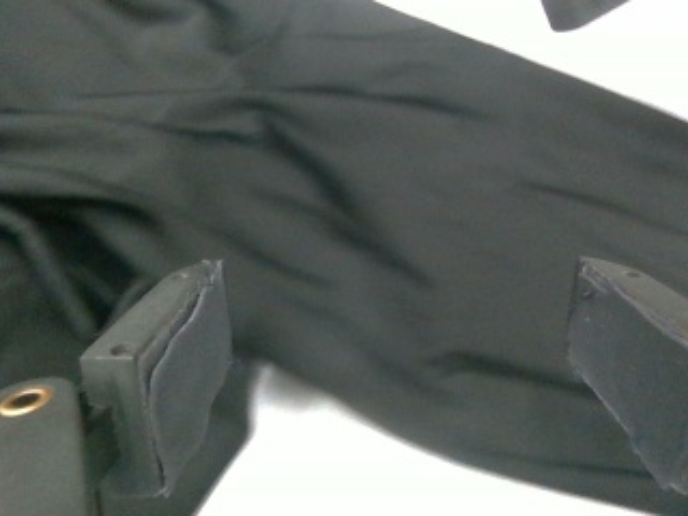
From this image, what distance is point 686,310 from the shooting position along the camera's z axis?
7.2 cm

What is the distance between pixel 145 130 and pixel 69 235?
0.05 meters

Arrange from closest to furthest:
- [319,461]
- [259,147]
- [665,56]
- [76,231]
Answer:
[319,461]
[76,231]
[259,147]
[665,56]

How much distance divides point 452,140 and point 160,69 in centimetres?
13.0

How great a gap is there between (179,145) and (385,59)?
0.351 feet

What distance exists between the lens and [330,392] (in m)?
0.15

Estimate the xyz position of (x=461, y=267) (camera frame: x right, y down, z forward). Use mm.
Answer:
(45, 4, 177)

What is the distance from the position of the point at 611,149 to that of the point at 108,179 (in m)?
0.22

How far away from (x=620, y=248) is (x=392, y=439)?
5.09 inches

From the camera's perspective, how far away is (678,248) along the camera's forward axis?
19.7cm

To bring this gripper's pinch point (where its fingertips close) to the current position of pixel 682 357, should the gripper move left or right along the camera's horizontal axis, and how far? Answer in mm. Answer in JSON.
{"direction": "right", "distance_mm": 36}

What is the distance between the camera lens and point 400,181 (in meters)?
0.19

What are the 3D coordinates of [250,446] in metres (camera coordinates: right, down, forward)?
(-0.028, 0.056, 0.138)

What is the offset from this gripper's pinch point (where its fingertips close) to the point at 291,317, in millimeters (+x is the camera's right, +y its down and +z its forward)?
(-30, 13, 47)

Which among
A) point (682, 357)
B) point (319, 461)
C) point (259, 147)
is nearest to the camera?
point (682, 357)

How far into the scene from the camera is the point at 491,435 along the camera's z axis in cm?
15.1

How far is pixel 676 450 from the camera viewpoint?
2.59 inches

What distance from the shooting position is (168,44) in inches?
8.20

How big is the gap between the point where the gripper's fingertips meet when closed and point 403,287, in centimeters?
5.7

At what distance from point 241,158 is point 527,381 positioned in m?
0.14

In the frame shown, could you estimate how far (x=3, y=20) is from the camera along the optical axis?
0.20m

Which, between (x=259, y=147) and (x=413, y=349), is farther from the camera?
(x=259, y=147)

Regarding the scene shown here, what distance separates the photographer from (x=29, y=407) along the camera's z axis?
62mm

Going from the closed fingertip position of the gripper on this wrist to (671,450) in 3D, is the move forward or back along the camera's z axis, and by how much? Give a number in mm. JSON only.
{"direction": "back", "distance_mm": 47}

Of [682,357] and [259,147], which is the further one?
[259,147]

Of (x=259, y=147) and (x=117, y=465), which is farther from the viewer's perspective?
(x=259, y=147)

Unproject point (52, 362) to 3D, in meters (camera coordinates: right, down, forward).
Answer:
(-0.082, 0.029, 0.132)
